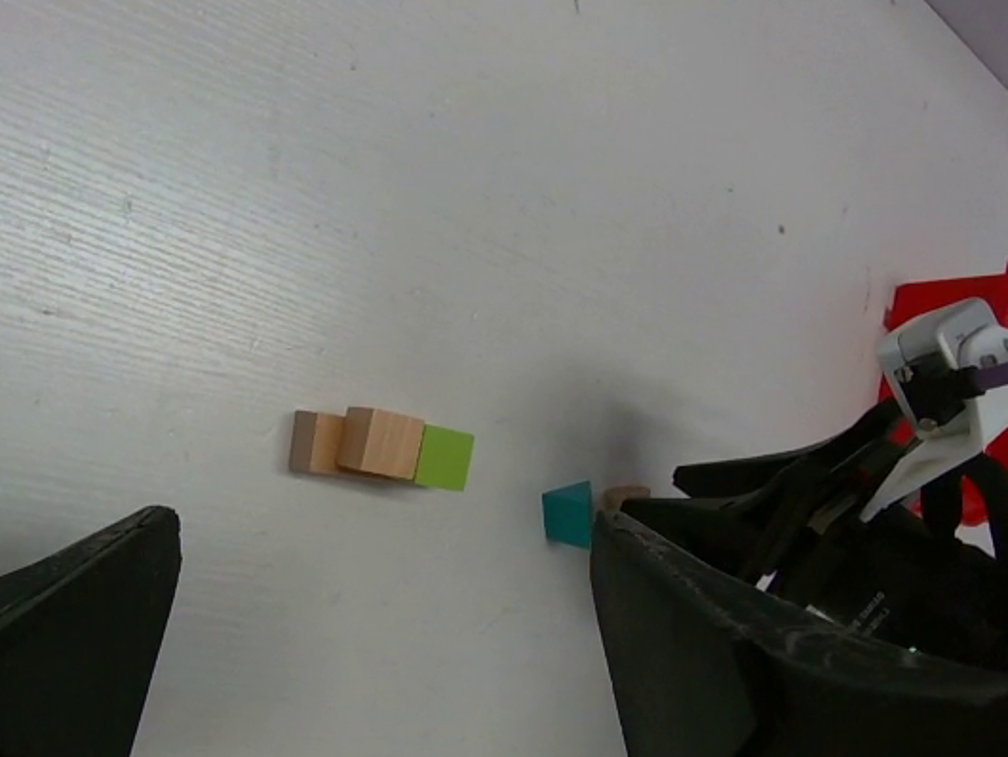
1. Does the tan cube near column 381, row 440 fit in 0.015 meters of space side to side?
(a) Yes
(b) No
b
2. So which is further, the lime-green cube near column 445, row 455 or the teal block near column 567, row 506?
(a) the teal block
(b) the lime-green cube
a
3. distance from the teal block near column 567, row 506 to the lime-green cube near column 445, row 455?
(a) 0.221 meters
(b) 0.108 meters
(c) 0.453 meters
b
